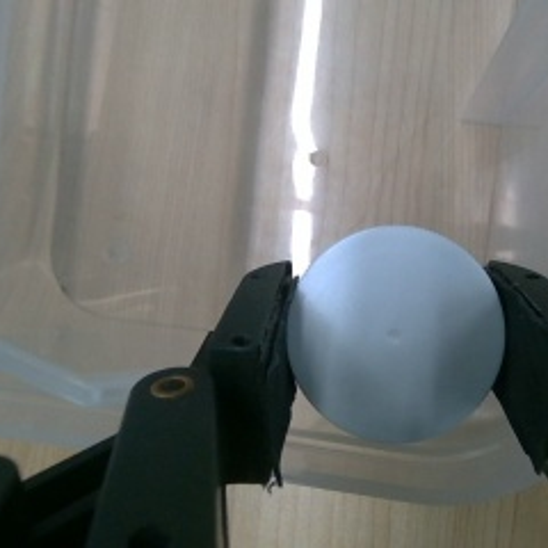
Operator: Let me know the depth of the white ball. I need it in centimeters. Answer in JSON.
Robot: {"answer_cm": 8.8}
Operator: Before I pick it up, is the white ball wider than 2.5 centimeters? Answer in JSON.
Robot: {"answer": true}
